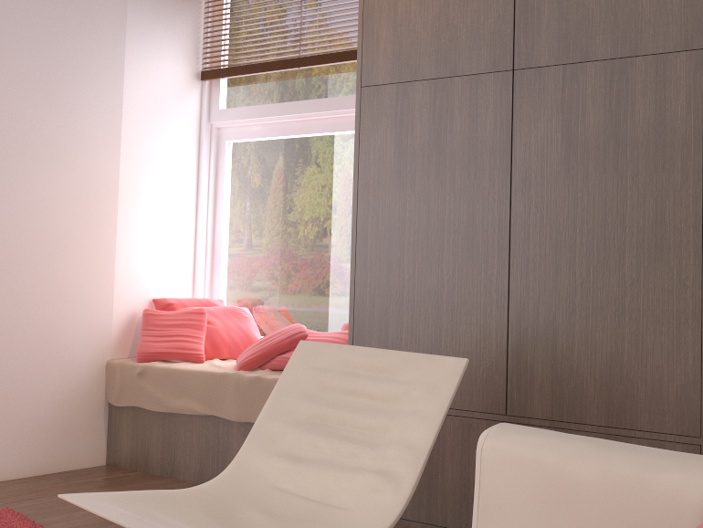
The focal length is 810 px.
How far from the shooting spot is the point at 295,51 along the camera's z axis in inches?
175

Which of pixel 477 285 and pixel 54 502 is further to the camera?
pixel 54 502

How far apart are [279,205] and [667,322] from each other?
2351mm

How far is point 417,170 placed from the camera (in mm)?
3295

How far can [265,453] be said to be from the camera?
2.52m

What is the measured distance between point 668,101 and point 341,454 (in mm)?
1651

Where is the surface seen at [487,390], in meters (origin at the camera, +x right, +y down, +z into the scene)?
(0.52, 0.48, 3.11)

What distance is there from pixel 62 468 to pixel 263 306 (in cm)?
132

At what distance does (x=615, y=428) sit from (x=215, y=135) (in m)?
2.87

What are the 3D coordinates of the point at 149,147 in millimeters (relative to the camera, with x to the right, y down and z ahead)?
(-1090, -628, 4349)

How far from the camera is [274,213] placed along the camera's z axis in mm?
4548

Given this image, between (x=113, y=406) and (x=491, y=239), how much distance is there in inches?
85.6

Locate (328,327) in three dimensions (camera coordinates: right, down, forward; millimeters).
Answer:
(-124, 338, 4337)

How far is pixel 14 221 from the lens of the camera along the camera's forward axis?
378cm

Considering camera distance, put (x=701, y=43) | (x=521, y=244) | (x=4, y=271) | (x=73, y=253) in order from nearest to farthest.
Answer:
1. (x=701, y=43)
2. (x=521, y=244)
3. (x=4, y=271)
4. (x=73, y=253)

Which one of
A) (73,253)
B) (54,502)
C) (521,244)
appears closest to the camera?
(521,244)

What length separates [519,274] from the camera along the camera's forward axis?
3.06 m

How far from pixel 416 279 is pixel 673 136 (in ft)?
3.62

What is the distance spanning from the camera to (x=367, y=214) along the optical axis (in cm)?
341

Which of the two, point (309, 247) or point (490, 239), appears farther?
point (309, 247)

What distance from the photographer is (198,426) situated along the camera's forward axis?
3.84 metres

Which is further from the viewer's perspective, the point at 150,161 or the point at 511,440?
the point at 150,161

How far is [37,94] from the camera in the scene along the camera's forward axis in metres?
3.85
